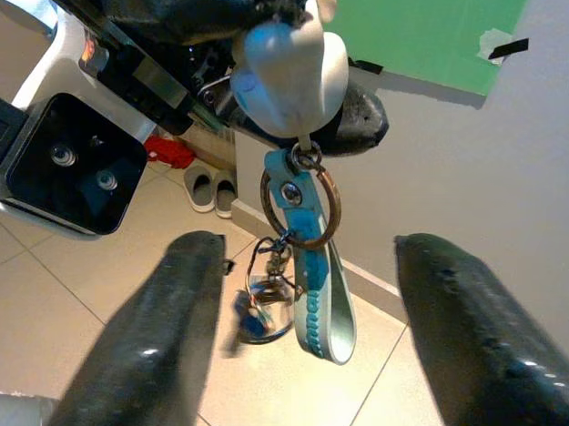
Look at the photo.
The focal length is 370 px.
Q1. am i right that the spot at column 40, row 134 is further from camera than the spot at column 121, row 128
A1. nope

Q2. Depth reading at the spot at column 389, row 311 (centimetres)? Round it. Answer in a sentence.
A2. The z-distance from the camera to the spot at column 389, row 311 is 98 cm.

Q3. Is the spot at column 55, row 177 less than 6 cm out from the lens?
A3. nope

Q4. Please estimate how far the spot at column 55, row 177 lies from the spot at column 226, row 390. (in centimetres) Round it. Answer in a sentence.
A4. The segment joining the spot at column 55, row 177 and the spot at column 226, row 390 has a length of 84 cm.

